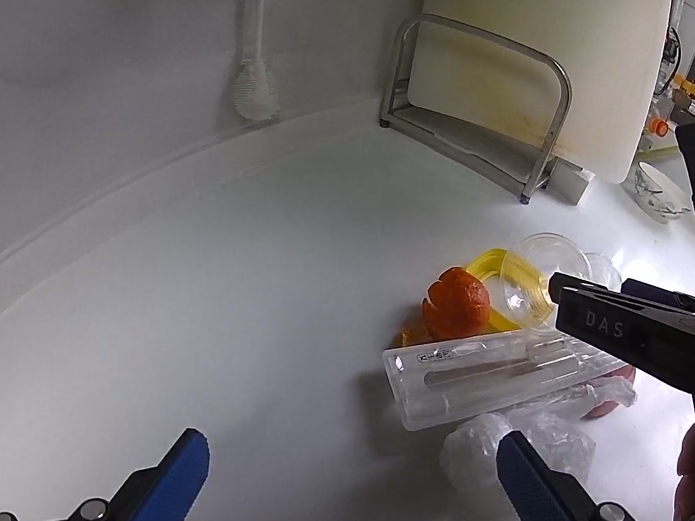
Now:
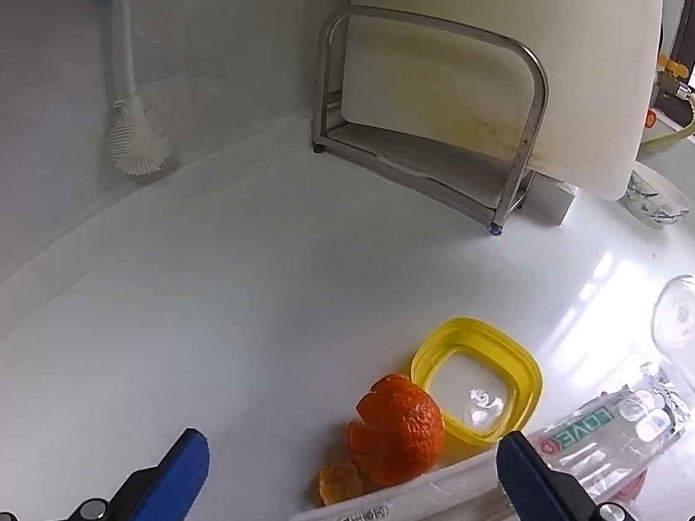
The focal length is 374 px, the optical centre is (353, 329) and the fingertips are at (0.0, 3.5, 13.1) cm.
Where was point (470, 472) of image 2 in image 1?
[508, 340]
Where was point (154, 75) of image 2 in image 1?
[274, 45]
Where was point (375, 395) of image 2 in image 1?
[441, 282]
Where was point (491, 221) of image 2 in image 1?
[521, 192]
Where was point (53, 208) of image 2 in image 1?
[178, 133]
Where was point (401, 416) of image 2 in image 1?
[463, 287]
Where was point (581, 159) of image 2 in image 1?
[593, 150]
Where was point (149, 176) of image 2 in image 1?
[260, 122]
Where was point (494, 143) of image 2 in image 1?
[528, 132]
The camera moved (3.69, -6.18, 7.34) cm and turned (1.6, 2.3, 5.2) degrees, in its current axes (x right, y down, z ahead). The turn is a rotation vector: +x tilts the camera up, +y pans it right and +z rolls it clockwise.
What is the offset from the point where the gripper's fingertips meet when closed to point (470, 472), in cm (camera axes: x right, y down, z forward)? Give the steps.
Match in image 1: (508, 340)
Lens distortion: too large to triangulate
Estimated depth ≈ 16.2 cm
Right of the camera ≈ 5.5 cm
Down from the camera ≈ 6.8 cm
From the fingertips = (right, down, depth) − fingertips = (5.5, 6.8, 16.2) − (0.0, 3.5, 13.1) = (5.5, 3.3, 3.1) cm
Is that point where the fingertips would close? no
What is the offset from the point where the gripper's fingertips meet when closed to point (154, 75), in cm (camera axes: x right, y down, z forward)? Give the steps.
Match in image 1: (274, 45)
Lens distortion: too large to triangulate
Estimated depth ≈ 19.4 cm
Right of the camera ≈ -14.4 cm
Down from the camera ≈ -18.3 cm
From the fingertips = (right, down, depth) − fingertips = (-14.4, -18.3, 19.4) − (0.0, 3.5, 13.1) = (-14.4, -21.8, 6.3) cm
Is that point where the fingertips would close? no
